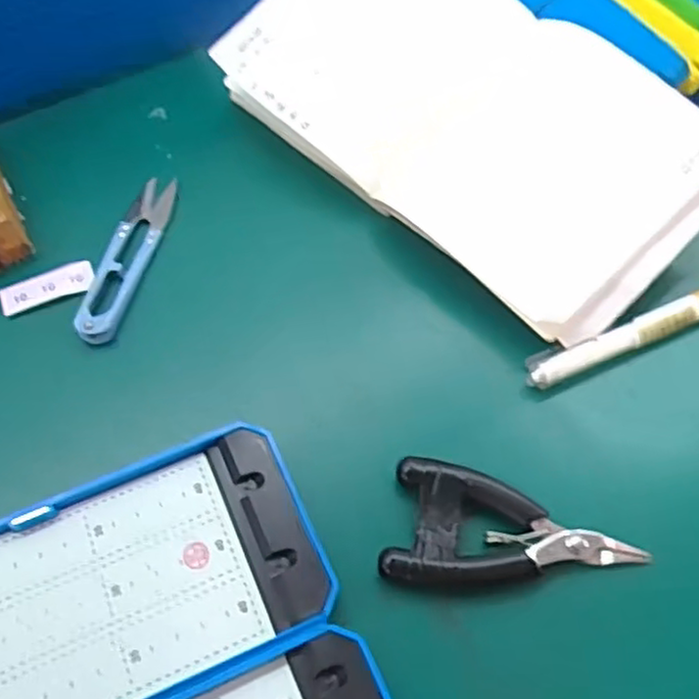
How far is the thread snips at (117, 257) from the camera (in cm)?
35.5
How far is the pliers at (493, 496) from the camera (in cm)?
27.2
